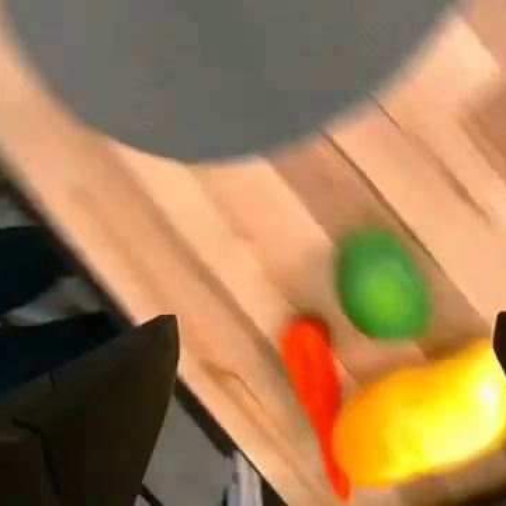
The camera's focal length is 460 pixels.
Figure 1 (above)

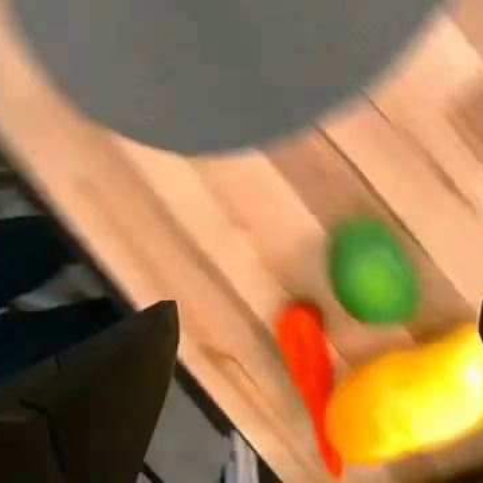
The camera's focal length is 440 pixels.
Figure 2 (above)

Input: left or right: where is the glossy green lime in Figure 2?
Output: right
